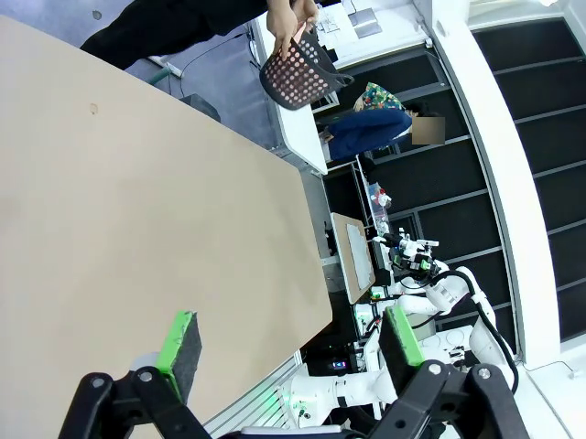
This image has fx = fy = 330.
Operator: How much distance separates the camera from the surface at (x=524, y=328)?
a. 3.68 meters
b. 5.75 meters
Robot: a
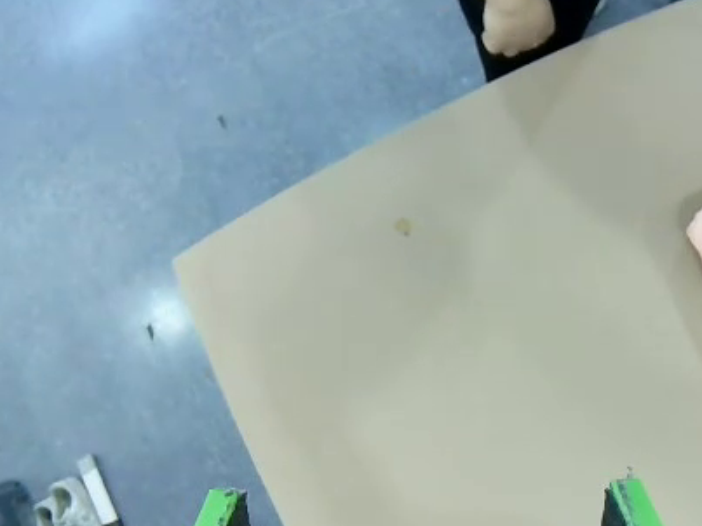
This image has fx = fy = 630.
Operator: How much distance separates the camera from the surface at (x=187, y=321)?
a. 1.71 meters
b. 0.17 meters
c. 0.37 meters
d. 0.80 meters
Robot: a
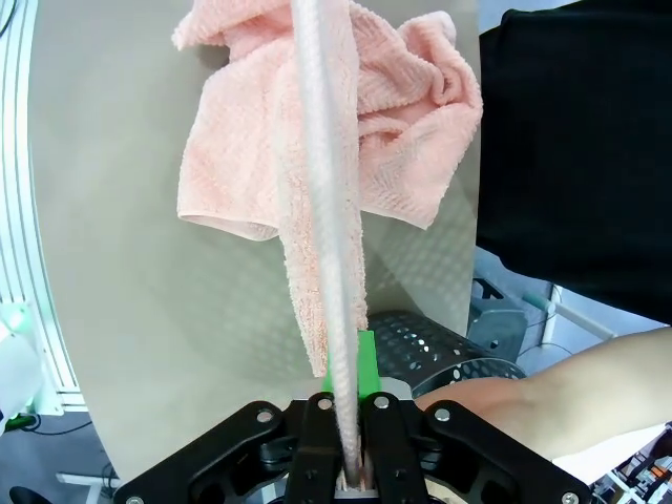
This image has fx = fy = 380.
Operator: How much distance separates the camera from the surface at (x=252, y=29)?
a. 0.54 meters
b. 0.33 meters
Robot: b
